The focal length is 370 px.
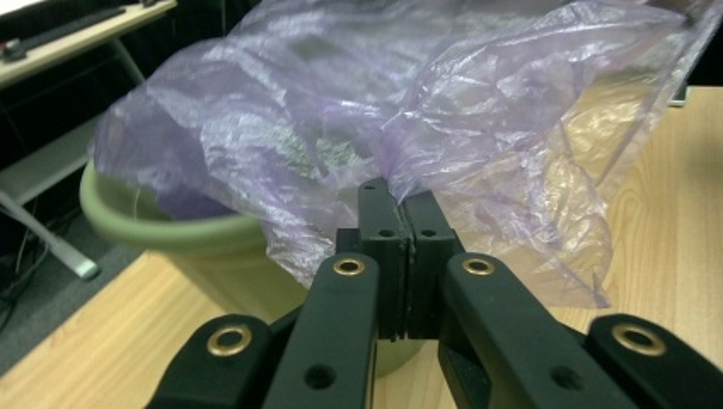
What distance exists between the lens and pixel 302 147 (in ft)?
0.395

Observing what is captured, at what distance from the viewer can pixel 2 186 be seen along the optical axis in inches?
56.92

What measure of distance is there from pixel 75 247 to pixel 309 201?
195.9 centimetres

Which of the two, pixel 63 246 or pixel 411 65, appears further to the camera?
pixel 63 246

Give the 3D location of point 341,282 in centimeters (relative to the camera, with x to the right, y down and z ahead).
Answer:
(-0.4, 1.5, 7.0)

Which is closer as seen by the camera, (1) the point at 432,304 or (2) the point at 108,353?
(1) the point at 432,304

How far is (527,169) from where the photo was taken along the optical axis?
117 mm

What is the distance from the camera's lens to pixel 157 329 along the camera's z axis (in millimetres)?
362

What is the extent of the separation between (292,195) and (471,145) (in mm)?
59

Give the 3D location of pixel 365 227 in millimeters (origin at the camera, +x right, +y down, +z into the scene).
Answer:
(1, 5, 86)

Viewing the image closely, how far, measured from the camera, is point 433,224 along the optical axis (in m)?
0.088

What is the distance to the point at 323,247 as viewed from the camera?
0.104m

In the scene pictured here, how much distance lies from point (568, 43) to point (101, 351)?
1.469 ft

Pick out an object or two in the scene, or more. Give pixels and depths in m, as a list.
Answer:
- bucket [171, 234]: 0.142 m
- bag [427, 109]: 0.127 m

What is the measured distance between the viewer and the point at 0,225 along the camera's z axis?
1.517 meters

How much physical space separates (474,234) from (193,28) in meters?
2.345

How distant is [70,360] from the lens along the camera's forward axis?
0.358 metres

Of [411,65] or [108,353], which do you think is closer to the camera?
[411,65]
